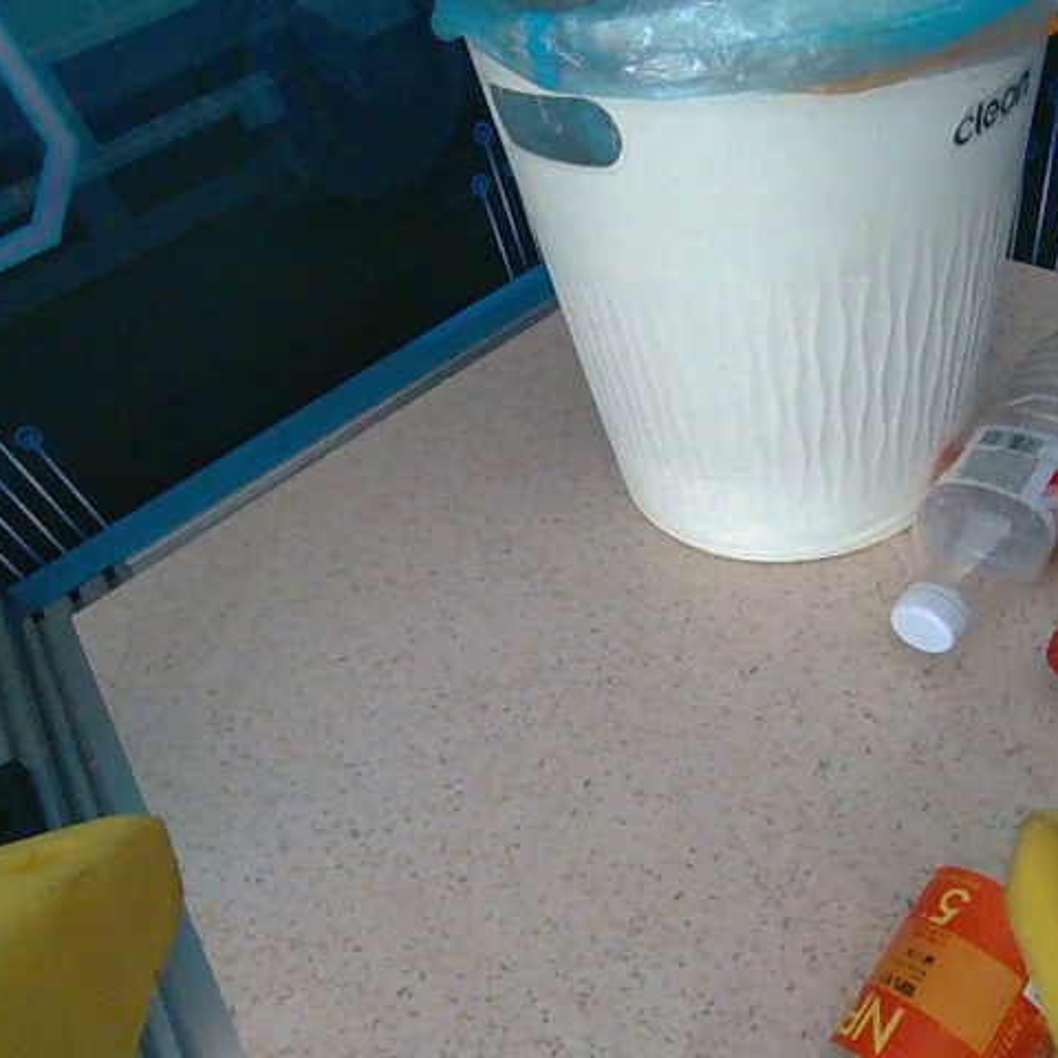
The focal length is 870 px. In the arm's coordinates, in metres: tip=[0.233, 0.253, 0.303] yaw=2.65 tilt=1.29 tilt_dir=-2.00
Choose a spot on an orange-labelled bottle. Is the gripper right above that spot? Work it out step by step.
Orange-labelled bottle: at (953, 970)
Where the gripper would land: below the picture
Gap right in the picture ≈ 0.072 m
Gap up in the picture ≈ 0.064 m
Picture right, in the arm's axes = (cos(yaw), sin(yaw)) = (cos(2.65), sin(2.65)) = (-0.882, 0.472)
Picture up, in the arm's axes = (-sin(yaw), cos(yaw)) = (-0.472, -0.882)
Move = gap right × picture right + gap up × picture up = 0.072 × (-0.882, 0.472) + 0.064 × (-0.472, -0.882) = (-0.094, -0.022) m
Target = tip + move = (0.233, 0.253) + (-0.094, -0.022) = (0.139, 0.231) m
Length of the move = √((-0.094)² + (-0.022)²) = 0.097 m
Lined up (within 0.02 m)? 0.097 ≥ 0.02, so no
